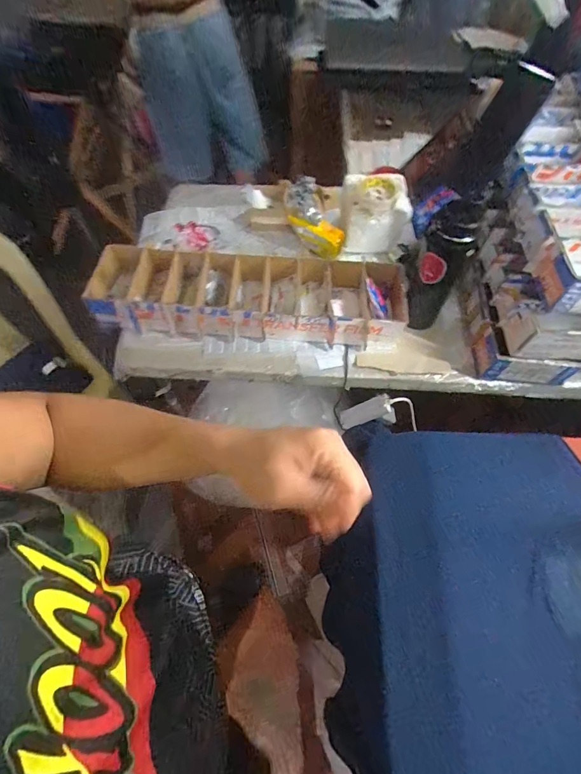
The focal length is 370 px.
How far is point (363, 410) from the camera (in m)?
0.808
